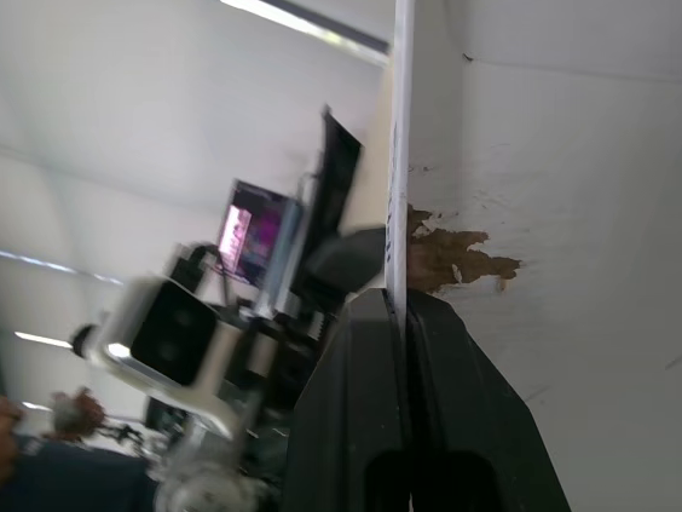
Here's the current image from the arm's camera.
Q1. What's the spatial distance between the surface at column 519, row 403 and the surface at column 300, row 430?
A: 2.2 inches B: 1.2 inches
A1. B

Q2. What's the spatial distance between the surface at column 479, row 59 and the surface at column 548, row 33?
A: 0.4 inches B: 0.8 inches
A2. B

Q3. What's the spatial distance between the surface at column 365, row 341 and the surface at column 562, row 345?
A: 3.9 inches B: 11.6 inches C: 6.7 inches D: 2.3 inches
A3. D

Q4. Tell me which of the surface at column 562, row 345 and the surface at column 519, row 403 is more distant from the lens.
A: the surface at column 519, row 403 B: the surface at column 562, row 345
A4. B

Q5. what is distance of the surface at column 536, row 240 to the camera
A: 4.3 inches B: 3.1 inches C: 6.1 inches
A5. A

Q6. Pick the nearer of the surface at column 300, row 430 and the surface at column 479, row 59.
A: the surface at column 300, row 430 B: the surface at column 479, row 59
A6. A

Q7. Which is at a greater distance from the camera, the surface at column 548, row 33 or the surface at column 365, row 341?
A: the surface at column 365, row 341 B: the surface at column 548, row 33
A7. B

